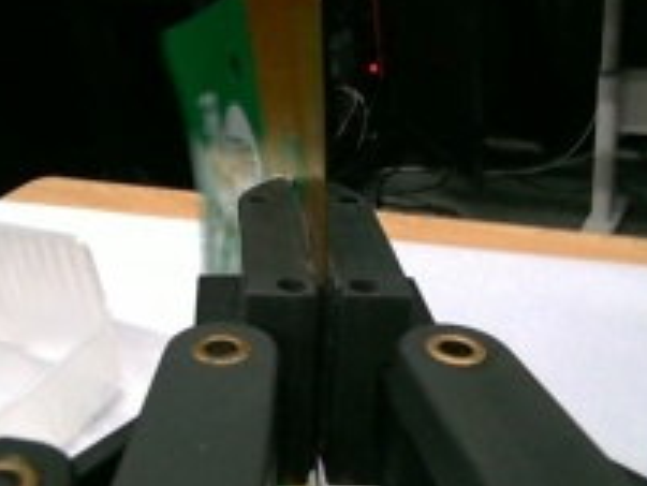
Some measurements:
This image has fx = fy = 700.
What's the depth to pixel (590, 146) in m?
1.93 m.

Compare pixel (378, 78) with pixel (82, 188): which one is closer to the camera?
Pixel (82, 188).

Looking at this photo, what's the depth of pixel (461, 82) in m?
1.72 m.

